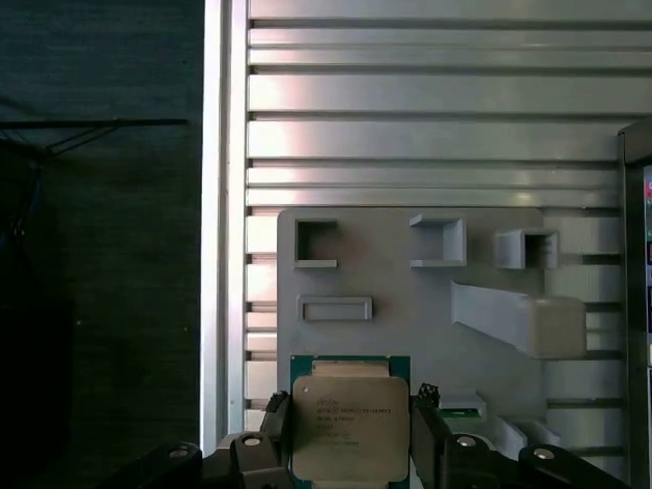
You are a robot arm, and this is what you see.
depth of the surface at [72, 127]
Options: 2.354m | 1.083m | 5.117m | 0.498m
1.083m
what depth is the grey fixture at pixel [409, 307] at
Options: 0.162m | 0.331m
0.331m
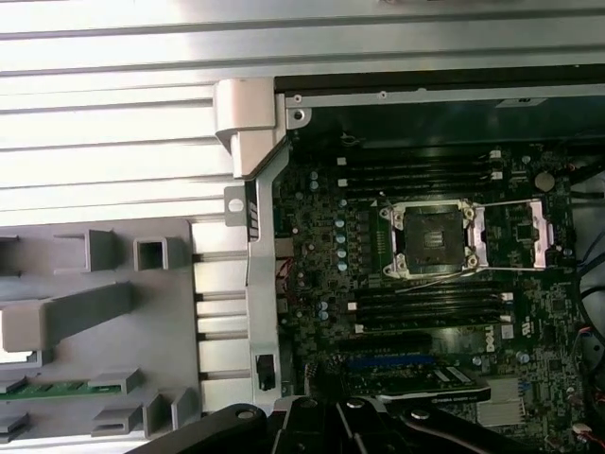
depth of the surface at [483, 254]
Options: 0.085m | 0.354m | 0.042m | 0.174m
0.354m
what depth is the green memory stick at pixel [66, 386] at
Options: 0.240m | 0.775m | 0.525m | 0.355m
0.355m
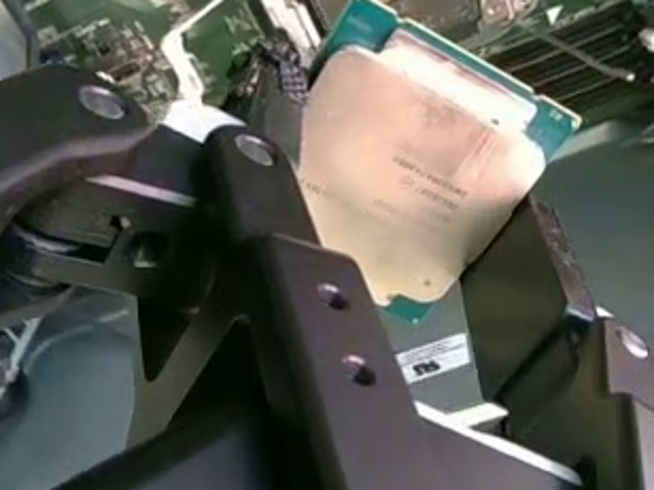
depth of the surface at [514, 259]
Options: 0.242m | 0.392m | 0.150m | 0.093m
0.150m
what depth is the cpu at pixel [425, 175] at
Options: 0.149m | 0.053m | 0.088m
0.149m
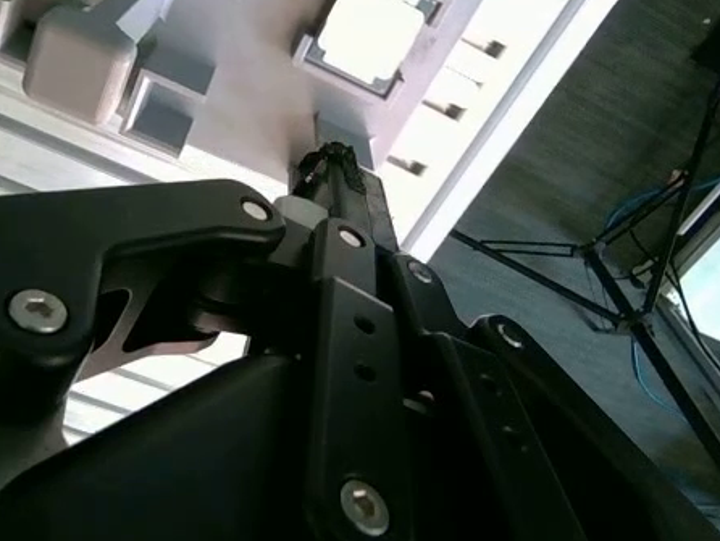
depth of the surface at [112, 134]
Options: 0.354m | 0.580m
0.354m
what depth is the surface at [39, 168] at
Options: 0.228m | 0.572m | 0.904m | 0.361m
0.361m
